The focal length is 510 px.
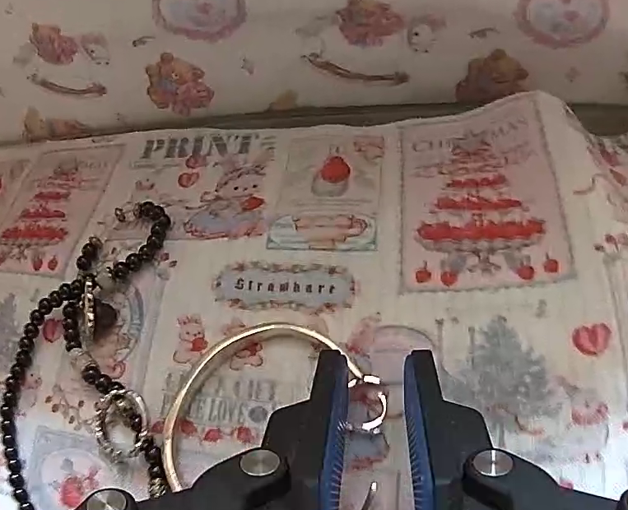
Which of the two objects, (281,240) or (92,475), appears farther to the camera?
(281,240)

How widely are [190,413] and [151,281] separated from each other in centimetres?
4.9

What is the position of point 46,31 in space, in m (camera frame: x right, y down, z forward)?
(-0.116, -0.092, 0.178)

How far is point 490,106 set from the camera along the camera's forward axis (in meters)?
0.175

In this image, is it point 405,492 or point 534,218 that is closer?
point 405,492

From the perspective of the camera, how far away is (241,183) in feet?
0.616

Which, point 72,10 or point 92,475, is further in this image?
point 72,10

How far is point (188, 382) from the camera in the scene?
14.4 centimetres

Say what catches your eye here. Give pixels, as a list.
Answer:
- silver bangle (245, 335)
- black bead necklace (25, 354)
- small silver ring (369, 405)

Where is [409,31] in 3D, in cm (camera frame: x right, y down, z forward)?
(3.4, -8.3, 17.2)

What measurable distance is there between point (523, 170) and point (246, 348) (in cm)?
10.7

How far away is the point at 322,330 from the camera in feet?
0.485

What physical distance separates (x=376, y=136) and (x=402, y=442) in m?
0.115

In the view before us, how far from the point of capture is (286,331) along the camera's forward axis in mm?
148

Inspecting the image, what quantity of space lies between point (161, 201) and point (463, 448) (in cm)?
14.9

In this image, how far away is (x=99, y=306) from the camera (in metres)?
0.157

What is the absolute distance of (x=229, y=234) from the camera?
0.172m

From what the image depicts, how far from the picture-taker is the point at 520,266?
144 mm
